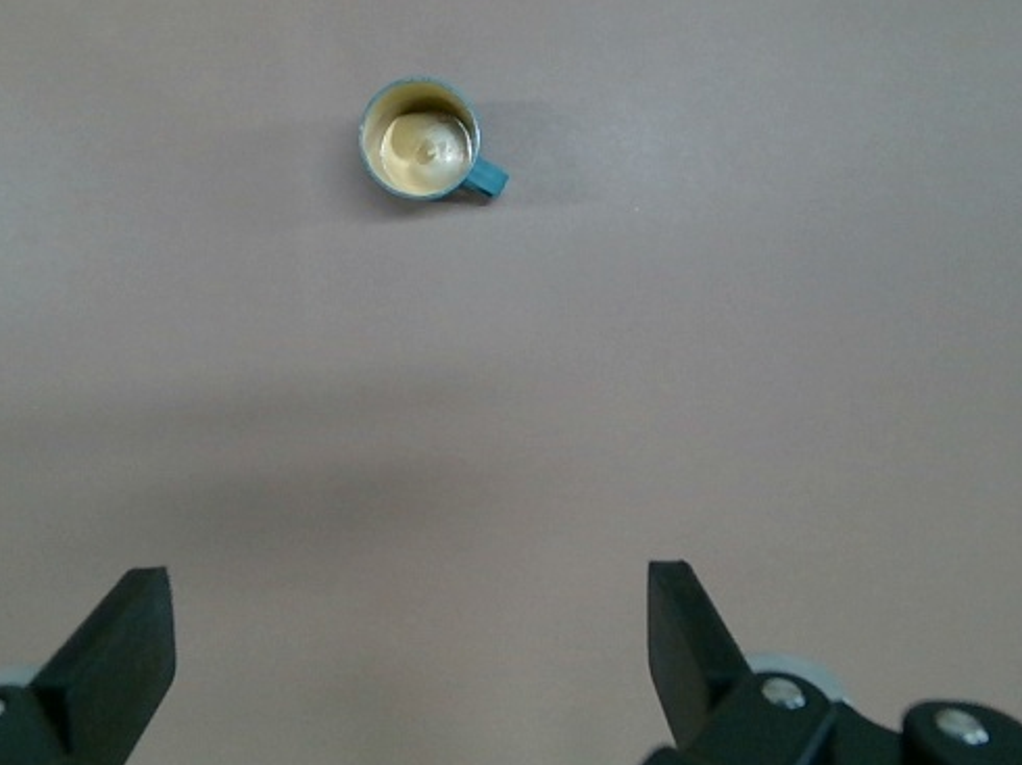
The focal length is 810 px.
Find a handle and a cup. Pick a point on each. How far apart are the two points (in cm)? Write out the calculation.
Handle: pixel (484, 178), depth ~ 62.2 cm
Cup: pixel (420, 136), depth ~ 63.1 cm
Gap in the image plane ~ 6.1 cm
Depth gap = 63.1 - 62.2 = 0.9 cm
Distance = sqrt(gap in the image plane**2 + depth gap**2) = sqrt(6.1**2 + 0.9**2) = 6.2 cm
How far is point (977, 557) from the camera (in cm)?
64.5
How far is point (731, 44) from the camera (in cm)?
63.2
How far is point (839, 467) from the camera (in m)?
0.65
